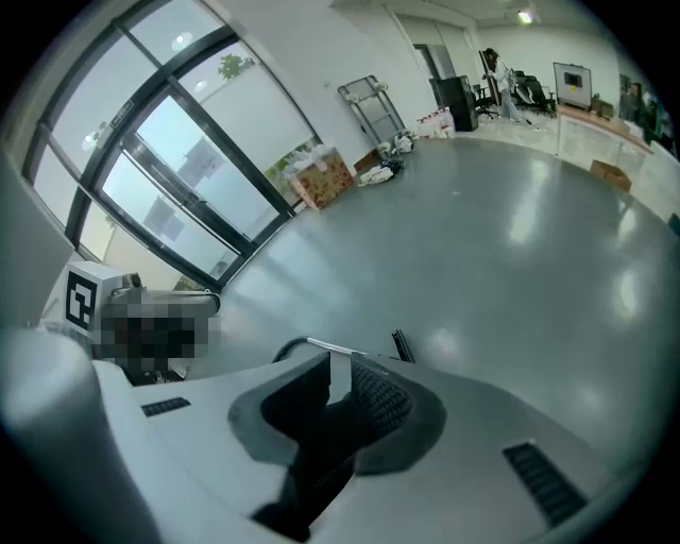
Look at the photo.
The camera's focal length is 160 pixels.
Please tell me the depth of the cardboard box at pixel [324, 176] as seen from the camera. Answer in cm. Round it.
Its depth is about 163 cm.
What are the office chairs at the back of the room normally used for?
They are normally used for sitting on, such as while working at a desk.
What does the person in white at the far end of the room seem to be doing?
Standing near the office chairs
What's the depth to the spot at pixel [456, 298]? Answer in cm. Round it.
The camera is 62 cm from the spot at pixel [456, 298].
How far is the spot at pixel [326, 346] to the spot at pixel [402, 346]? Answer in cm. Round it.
Approximately 39 cm.
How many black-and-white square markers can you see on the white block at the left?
One
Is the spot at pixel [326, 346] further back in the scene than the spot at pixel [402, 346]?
Yes.
